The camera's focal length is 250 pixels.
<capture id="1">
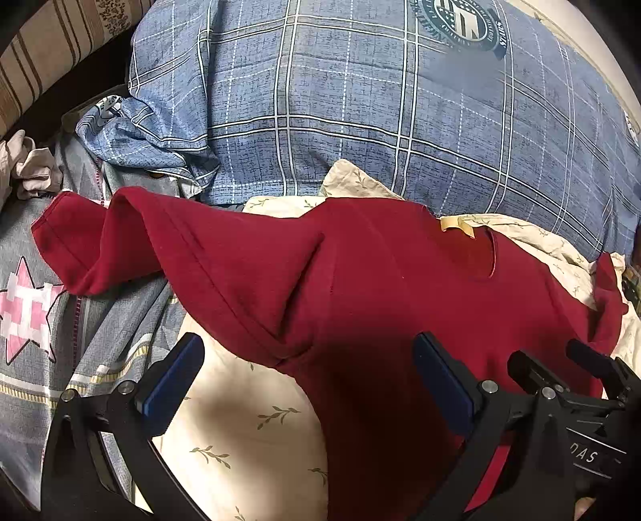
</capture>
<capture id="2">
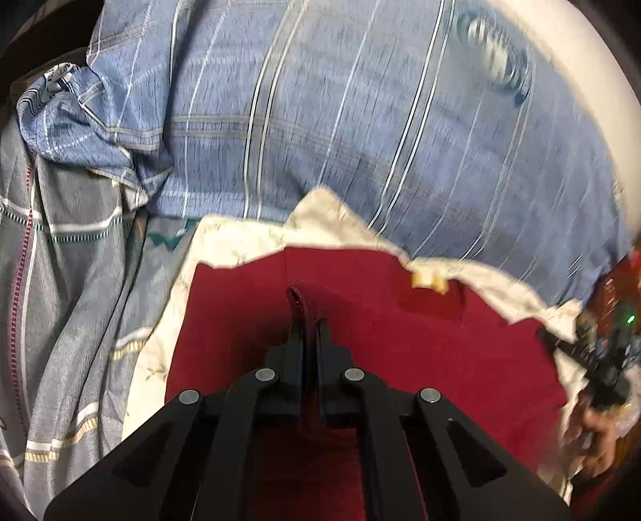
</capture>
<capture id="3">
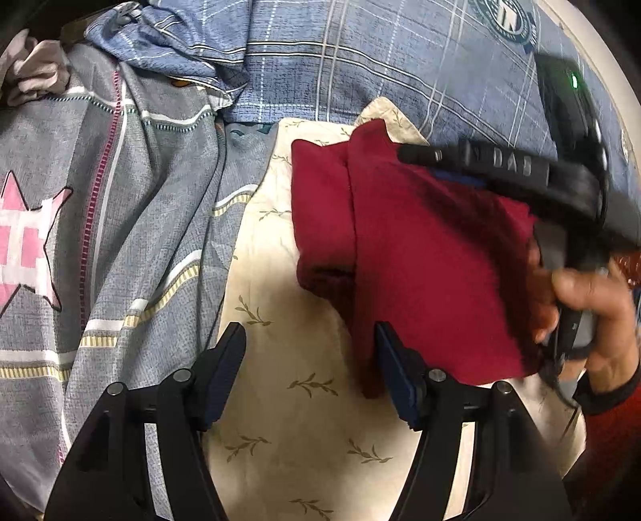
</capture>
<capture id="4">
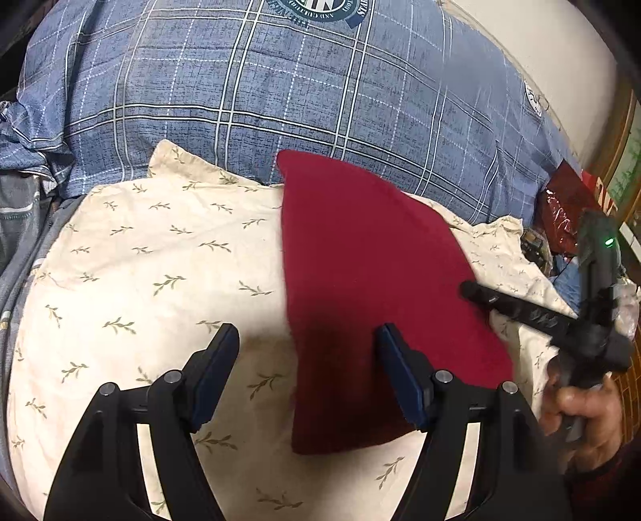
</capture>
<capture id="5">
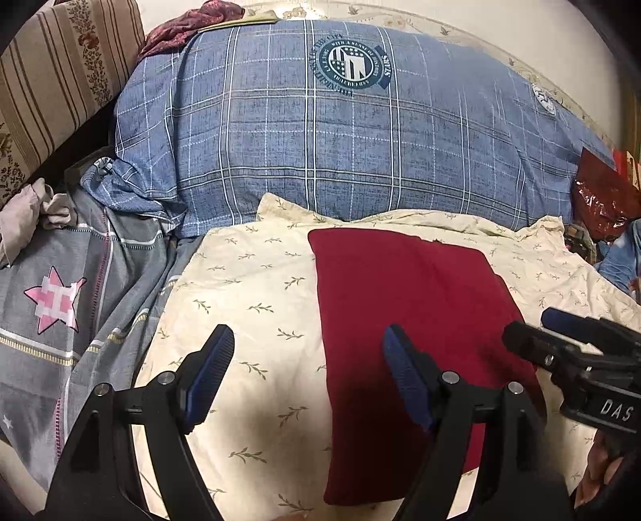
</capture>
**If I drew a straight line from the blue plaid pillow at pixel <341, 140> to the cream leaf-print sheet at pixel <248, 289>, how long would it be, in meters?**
Approximately 0.292 m

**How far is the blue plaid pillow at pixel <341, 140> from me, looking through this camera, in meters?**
Approximately 0.387 m

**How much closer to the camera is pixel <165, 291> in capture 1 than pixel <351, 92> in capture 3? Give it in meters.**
0.048 m

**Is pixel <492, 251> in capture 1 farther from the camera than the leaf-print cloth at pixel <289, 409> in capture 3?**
Yes

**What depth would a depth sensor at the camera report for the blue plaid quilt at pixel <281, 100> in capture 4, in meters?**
Approximately 0.258 m

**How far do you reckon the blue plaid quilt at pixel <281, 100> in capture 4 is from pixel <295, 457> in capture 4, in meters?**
Approximately 0.344 m

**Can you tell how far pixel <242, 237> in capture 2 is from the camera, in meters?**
Approximately 0.228 m

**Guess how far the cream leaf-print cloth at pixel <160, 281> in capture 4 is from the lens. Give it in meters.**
Approximately 0.160 m

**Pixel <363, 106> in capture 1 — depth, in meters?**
Approximately 0.241 m

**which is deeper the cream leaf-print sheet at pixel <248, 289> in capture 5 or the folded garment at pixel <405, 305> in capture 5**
The cream leaf-print sheet

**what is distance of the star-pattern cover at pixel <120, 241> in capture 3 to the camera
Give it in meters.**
Approximately 0.140 m

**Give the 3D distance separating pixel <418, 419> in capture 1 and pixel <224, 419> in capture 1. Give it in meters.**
Approximately 0.116 m

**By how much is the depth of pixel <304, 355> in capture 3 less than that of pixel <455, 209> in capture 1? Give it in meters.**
0.161 m

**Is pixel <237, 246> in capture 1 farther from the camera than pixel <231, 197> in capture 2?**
No

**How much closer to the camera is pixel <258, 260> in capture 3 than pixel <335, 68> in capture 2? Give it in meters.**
0.032 m

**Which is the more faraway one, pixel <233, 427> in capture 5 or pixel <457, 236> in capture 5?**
Pixel <457, 236> in capture 5

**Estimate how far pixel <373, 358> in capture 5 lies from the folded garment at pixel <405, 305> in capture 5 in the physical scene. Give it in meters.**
Approximately 0.057 m

